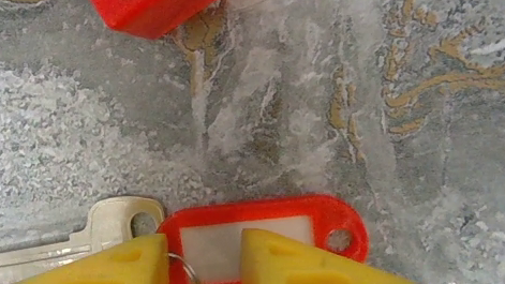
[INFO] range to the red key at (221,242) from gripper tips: 4 mm
